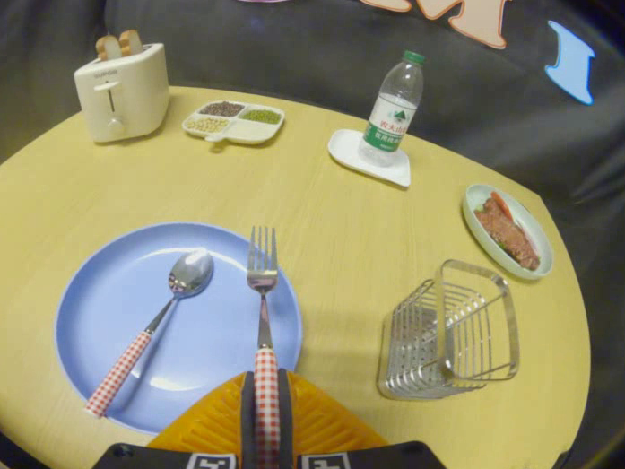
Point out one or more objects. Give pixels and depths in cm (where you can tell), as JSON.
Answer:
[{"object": "small white tray", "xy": [351, 156], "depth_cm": 47.2}, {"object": "pale wooden table", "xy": [338, 212], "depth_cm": 37.3}, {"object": "fork", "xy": [262, 302]}, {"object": "toaster", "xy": [122, 92], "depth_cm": 32.0}, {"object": "plate", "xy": [122, 302], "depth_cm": 22.0}, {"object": "holder", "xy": [449, 335]}]

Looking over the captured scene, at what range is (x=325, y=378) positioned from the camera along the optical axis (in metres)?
0.23

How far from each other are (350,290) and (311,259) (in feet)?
0.18

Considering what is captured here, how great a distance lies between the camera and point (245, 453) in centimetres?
6.5

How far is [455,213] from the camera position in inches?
17.22

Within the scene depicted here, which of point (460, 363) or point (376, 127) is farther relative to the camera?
point (376, 127)

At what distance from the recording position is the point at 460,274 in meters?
0.35

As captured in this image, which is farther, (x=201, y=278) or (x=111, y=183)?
(x=111, y=183)

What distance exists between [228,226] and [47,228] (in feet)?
0.81

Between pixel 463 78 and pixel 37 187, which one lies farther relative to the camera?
pixel 463 78

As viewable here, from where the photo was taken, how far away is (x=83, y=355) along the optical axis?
0.17 m

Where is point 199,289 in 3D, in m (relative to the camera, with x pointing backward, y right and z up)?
(-0.247, -0.102, -0.056)

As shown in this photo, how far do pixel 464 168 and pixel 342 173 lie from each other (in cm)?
32.9

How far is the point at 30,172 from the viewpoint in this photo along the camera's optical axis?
0.32 meters

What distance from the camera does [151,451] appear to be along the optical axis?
52mm

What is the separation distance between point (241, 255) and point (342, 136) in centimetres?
34.6

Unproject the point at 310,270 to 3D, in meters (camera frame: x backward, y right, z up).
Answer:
(-0.307, -0.002, -0.043)

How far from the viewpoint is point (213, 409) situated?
3.65 inches
